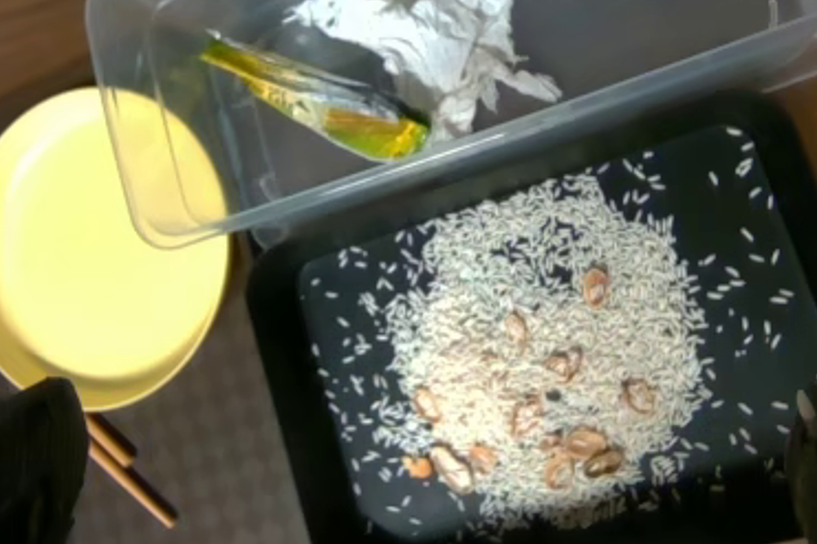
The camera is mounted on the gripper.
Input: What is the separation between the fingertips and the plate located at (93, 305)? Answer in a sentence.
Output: The distance from the fingertips to the plate located at (93, 305) is 39.0 centimeters.
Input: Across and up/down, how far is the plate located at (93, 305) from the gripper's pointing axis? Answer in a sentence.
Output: To line the gripper up with the plate located at (93, 305) in its own frame, it should move 20.3 centimeters left and 17.2 centimeters down.
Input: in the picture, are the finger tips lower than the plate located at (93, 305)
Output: Yes.
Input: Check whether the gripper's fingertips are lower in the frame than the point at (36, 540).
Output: No.
